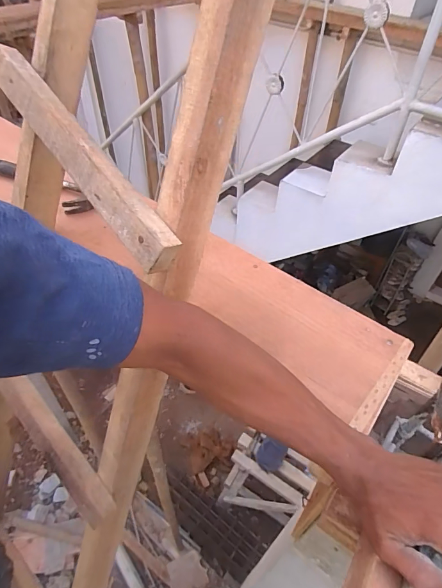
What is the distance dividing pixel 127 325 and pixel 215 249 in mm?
344

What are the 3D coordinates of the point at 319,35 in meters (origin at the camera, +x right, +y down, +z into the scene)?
(0.555, -1.448, 2.007)

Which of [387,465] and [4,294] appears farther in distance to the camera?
[387,465]

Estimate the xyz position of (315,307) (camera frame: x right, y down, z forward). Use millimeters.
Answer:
(134, 19, 520)

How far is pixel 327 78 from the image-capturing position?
88.39 inches

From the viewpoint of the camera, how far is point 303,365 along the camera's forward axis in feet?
1.499

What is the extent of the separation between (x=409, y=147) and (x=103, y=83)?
1.835m

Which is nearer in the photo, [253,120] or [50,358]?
[50,358]

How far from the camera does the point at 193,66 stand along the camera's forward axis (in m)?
0.337

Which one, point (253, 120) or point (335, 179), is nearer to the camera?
point (335, 179)

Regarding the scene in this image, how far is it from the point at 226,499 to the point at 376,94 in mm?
2775

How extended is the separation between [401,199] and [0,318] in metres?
1.631

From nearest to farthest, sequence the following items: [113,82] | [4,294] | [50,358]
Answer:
[4,294], [50,358], [113,82]

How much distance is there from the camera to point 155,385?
0.525m

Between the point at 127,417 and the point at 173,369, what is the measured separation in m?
0.211

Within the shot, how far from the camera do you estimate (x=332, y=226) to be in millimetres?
1776

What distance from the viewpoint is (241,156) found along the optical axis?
2.010m

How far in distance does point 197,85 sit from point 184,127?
0.039 meters

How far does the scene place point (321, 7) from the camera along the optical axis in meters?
2.030

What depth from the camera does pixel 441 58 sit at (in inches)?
70.03

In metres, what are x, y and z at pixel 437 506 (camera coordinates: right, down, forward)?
(0.179, 0.175, 0.306)

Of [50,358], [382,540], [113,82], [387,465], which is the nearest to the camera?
[50,358]

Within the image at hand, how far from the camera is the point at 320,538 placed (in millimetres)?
590
